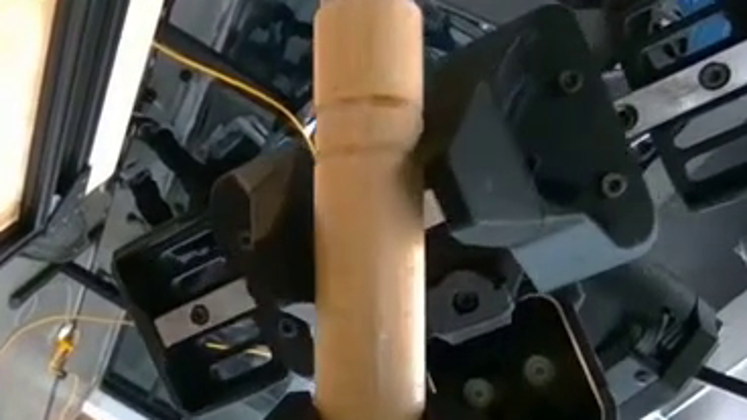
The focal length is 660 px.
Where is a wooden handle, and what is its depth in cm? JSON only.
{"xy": [370, 264], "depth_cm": 9.5}
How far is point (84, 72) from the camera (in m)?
0.559
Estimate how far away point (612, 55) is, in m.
0.174
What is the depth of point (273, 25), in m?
3.874
